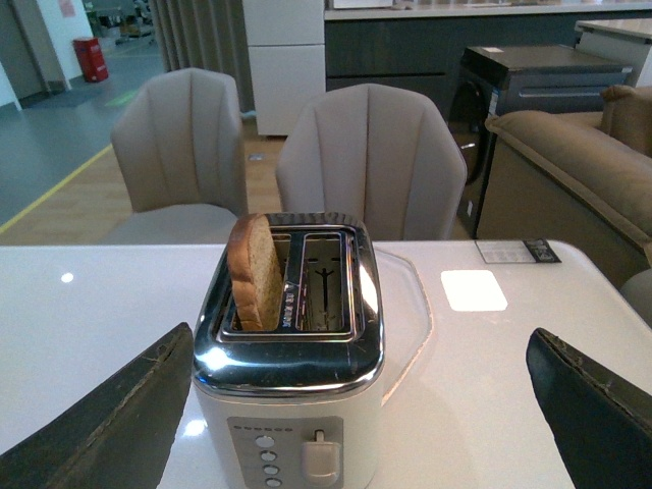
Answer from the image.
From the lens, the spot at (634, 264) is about 41.3in away.
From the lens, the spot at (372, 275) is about 14.9in away.
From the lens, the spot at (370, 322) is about 12.8in away.
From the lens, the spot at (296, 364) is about 11.4in away.
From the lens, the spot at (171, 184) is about 59.2in away.
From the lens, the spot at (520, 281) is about 26.4in away.
